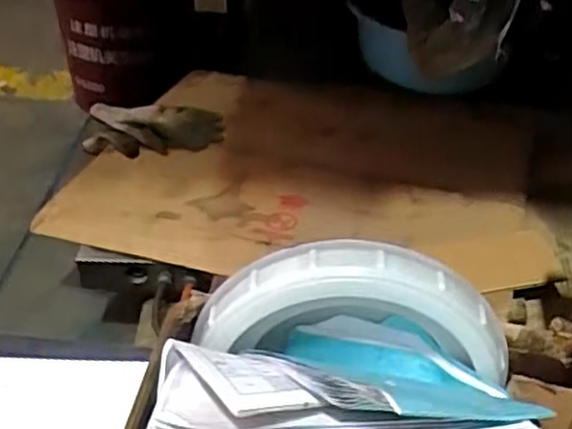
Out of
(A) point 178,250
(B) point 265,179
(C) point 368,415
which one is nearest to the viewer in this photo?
(C) point 368,415

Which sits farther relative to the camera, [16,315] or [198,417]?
[16,315]

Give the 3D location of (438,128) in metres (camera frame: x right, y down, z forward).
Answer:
(0.262, -0.148, 1.172)

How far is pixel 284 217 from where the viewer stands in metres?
0.978

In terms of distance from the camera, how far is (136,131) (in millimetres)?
1142

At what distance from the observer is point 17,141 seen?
1.523 metres

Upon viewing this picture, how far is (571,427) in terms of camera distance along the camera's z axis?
0.659 m

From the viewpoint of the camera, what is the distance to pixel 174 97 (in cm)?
124.6

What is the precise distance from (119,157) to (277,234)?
32.7 centimetres

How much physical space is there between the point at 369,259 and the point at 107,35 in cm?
97.2

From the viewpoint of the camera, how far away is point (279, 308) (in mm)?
681

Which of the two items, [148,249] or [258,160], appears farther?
[258,160]

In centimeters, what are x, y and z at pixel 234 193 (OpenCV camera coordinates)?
(-7.3, -3.0, 102.0)

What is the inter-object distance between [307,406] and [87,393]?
0.320 meters

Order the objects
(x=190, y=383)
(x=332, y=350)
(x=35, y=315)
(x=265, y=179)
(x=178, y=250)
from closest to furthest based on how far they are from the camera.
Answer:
(x=190, y=383)
(x=332, y=350)
(x=178, y=250)
(x=265, y=179)
(x=35, y=315)

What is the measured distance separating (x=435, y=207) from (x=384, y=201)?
0.076m

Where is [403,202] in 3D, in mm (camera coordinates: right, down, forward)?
(172, -18, 990)

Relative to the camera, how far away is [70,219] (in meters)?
1.009

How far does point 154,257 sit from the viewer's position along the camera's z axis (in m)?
0.942

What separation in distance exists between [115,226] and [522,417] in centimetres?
60.2

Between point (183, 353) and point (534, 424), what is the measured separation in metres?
0.334

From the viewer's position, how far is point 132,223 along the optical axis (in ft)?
3.166

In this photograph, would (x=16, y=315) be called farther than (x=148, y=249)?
Yes
